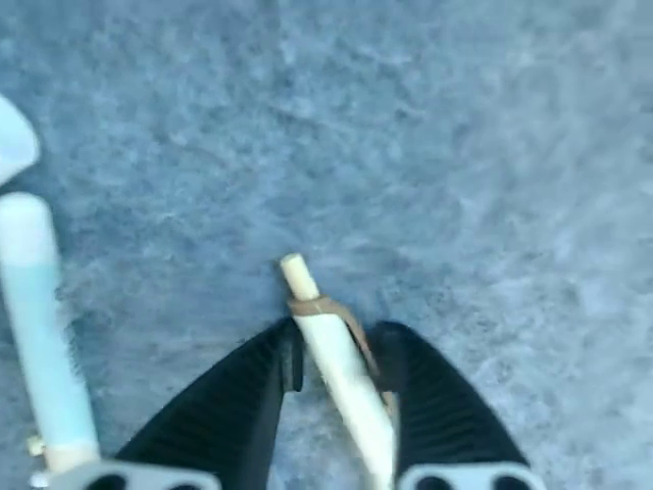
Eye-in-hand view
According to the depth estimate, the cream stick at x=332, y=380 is 117 mm from the camera.
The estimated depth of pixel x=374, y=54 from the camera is 98 mm.
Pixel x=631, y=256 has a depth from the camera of 114 mm.
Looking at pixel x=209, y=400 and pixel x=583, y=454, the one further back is pixel x=583, y=454.
